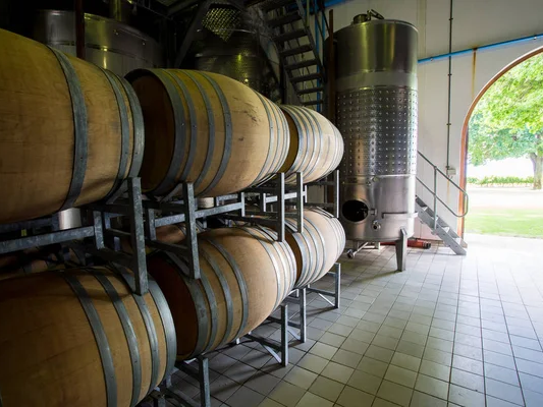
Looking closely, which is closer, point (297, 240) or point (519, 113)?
point (297, 240)

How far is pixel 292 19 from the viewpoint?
5.05m

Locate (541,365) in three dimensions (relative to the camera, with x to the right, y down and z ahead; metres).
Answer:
(2.27, 1.37, 2.66)

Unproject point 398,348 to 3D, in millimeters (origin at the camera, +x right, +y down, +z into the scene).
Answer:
(1192, 1362, 2930)

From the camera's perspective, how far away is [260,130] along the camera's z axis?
1.76 m

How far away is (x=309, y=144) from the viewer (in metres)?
2.69

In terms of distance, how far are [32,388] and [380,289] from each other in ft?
13.6

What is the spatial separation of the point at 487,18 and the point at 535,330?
5377 millimetres

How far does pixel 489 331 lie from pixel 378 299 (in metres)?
1.17

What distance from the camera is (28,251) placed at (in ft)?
5.94

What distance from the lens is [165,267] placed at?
1757 mm

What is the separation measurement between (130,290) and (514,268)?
5.97 m

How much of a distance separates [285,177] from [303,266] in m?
0.81

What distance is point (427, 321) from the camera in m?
3.46

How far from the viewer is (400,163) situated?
185 inches

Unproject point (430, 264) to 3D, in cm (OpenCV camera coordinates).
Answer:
(273, 104, 538)

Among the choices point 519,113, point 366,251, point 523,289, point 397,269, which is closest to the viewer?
point 523,289

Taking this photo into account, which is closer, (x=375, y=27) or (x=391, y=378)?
(x=391, y=378)

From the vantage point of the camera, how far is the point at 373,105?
14.9 feet

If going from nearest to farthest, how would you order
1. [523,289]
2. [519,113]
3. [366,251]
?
1. [523,289]
2. [366,251]
3. [519,113]

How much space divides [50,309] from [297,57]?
7.27m

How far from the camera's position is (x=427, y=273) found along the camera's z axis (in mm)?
4947

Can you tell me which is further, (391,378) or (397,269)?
(397,269)
